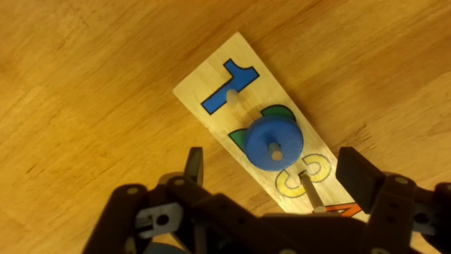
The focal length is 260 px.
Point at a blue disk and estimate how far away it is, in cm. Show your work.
Position in the image: (273, 129)
Edge pixels: (245, 143), (303, 143)
Apparent size = 303 - 245 = 58 px
Real size: about 3.7 cm
Distance = focal length * real size / apparent size = 260 * 3.7 / 58 = 16.6 cm
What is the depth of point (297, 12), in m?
0.150
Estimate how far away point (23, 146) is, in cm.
18.3
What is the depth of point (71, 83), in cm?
16.6
